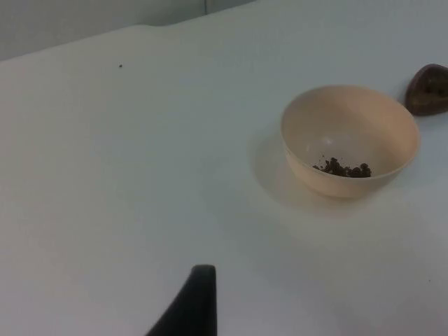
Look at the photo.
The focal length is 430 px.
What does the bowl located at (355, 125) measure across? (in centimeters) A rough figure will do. about 14 cm
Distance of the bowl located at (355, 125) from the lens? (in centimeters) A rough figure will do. about 52 cm
